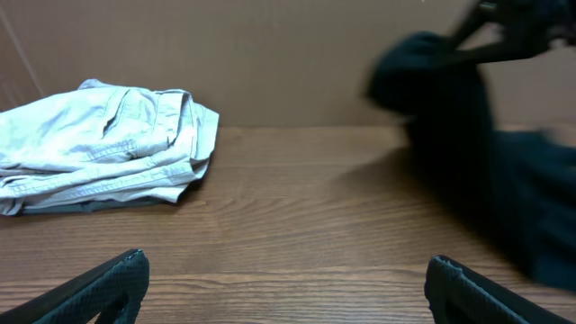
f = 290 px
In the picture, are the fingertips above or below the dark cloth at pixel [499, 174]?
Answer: below
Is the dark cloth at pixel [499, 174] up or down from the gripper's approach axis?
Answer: down
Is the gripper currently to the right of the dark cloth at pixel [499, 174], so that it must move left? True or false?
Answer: false
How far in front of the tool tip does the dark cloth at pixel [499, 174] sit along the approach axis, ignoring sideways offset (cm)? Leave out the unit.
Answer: 19.9
